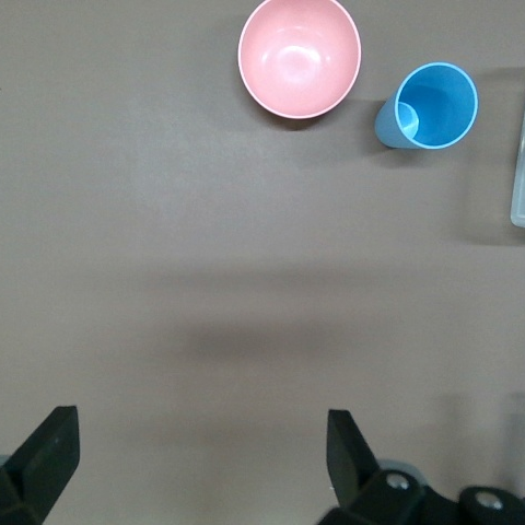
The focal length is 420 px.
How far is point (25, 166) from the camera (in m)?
0.530
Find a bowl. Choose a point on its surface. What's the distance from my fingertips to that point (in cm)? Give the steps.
Where the fingertips would meet: pixel (206, 418), depth ~ 16.4 cm
Bowl: pixel (299, 44), depth ~ 49.2 cm
Ahead = object depth - fingertip depth = 49.2 - 16.4 = 32.8 cm
Right of the fingertips ~ 8.6 cm
Down from the fingertips ~ -31.7 cm
Straight-line distance = sqrt(ahead**2 + right**2 + down**2) = sqrt(32.8**2 + 8.6**2 + (-31.7)**2) = 46.4 cm
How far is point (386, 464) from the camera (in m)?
0.590
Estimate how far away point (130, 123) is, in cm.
52.2
